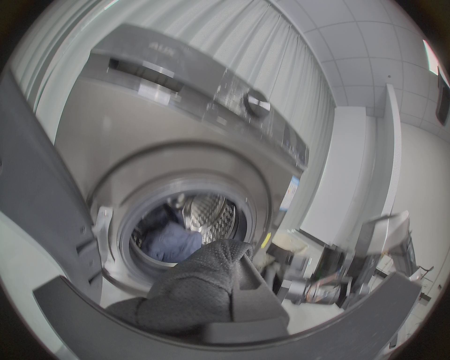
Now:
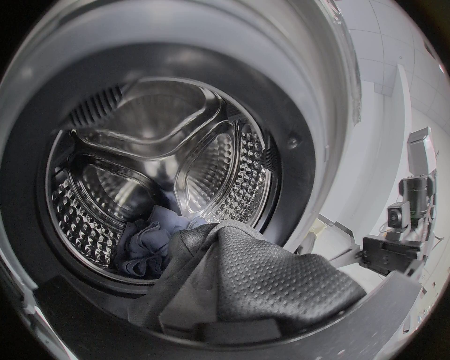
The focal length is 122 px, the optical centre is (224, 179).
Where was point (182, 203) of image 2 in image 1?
[186, 221]
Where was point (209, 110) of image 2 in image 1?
hidden
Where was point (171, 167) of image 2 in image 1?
[182, 197]
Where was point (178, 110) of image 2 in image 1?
hidden
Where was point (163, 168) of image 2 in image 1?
[176, 198]
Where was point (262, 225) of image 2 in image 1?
[233, 234]
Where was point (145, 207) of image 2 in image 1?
[161, 222]
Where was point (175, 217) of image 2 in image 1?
[182, 229]
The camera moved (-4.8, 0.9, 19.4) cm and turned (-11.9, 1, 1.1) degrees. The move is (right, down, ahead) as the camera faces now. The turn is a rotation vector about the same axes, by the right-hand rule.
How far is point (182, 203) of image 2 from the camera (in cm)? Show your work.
Match in image 1: (186, 221)
Lens distortion: small
Without the rotation = (186, 221) rotated by (11.9, -1, -1.1) degrees = (186, 195)
Shift in y = 195 - 203 = -8 px, too small to triangulate
Estimated depth ≈ 36.7 cm
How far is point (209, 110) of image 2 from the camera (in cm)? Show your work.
Match in image 1: hidden, so can't triangulate
Estimated depth ≈ 31.4 cm
